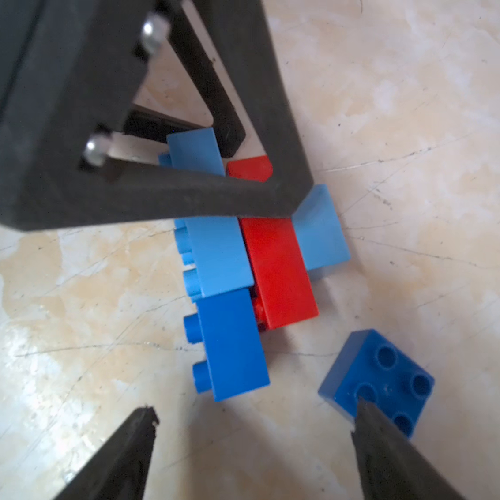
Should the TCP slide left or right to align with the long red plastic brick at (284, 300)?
Aligning the TCP with the long red plastic brick at (284, 300) requires a shift to the right.
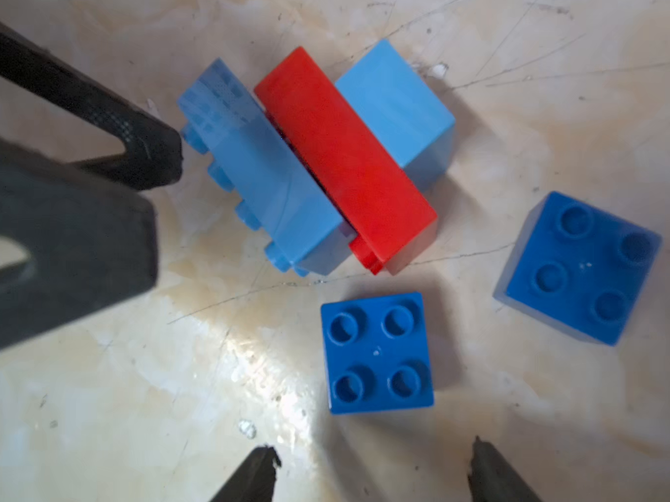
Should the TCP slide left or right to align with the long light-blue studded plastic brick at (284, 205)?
Aligning the TCP with the long light-blue studded plastic brick at (284, 205) requires a shift to the left.
